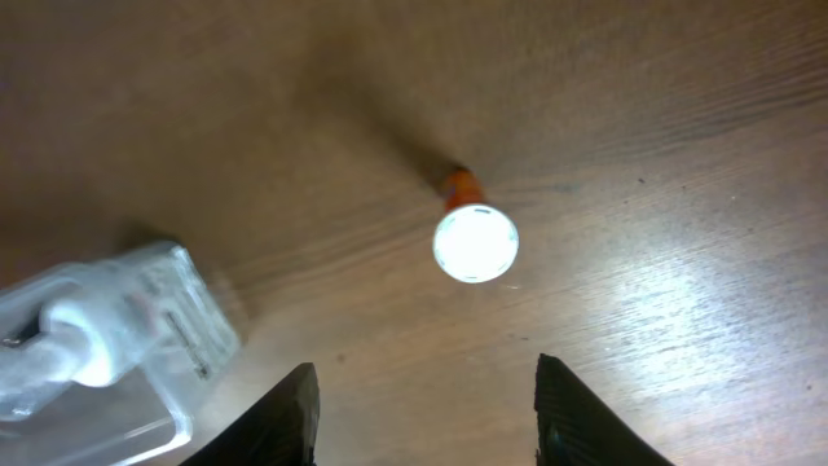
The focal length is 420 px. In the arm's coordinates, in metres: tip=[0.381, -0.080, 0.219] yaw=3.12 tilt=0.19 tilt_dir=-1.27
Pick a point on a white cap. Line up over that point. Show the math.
White cap: pixel (475, 234)
Going straight down, the gripper lands at: (430, 204)
Gap right in the image ~ 0.022 m
Gap up in the image ~ 0.012 m, after correcting for the viewing angle (in raw pixels, the point is below the landing spot)
Image right, in the arm's axes = (cos(yaw), sin(yaw)) = (cos(3.12), sin(3.12)) = (-1.000, 0.022)
Image up, in the arm's axes = (-sin(yaw), cos(yaw)) = (-0.022, -1.000)
Move = gap right * image right + gap up * image up = 0.022 * (-1.000, 0.022) + 0.012 * (-0.022, -1.000) = (-0.022, -0.012) m
Goal = tip + move = (0.381, -0.080) + (-0.022, -0.012) = (0.359, -0.092) m
Length of the move = sqrt((-0.022)**2 + (-0.012)**2) = 0.025 m
Lined up before moving (within 0.02 m)? 0.025 >= 0.02, so no
